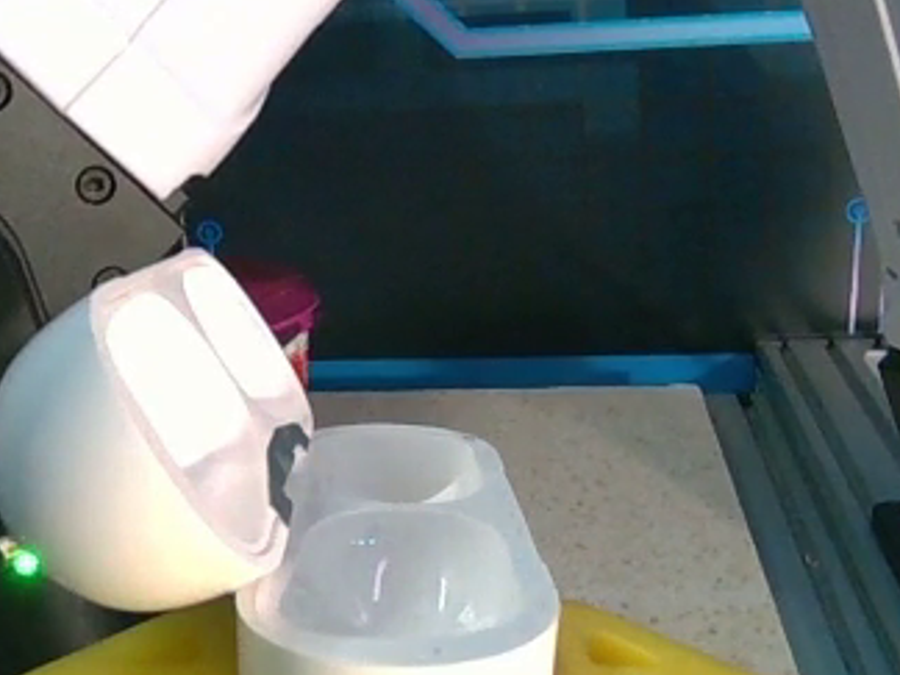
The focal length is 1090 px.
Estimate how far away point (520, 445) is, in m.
0.612
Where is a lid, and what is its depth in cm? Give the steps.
Location: (148, 429)
Endpoints: (80, 307), (222, 593)
Apparent span = √((222 - 80)² + (593 - 307)²) = 319 px
Actual span ≈ 1.9 cm
Depth = focal length · actual span / apparent span = 1090 · 1.9 / 319 = 6.5 cm
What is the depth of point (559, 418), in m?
0.638
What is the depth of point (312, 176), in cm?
72.2
